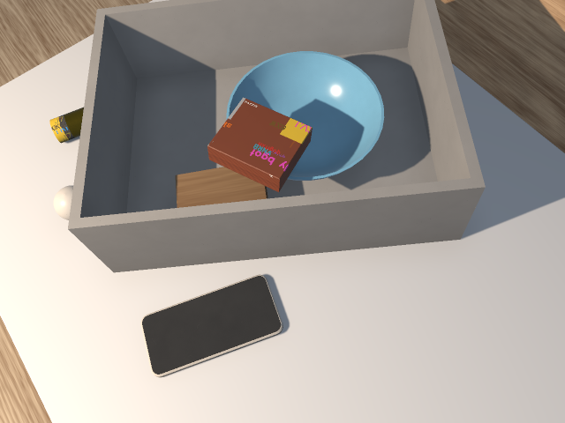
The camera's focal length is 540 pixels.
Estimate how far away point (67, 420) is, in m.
0.56
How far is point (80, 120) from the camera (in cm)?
70.4
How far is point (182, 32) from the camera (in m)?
0.69
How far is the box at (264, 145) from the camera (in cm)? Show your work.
Actual span ≈ 8.9 cm
Opposite edges: (223, 125), (298, 161)
Span in the image = sqrt((298 - 223)^2 + (161 - 125)^2) = 83 px
Depth = focal length * actual span / span in the image = 540 * 8.9 / 83 = 57.9 cm
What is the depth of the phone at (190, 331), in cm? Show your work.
Actual span ≈ 14.6 cm
Opposite edges: (146, 348), (274, 302)
Span in the image = sqrt((274 - 146)^2 + (348 - 302)^2) = 136 px
Depth = focal length * actual span / span in the image = 540 * 14.6 / 136 = 58.0 cm
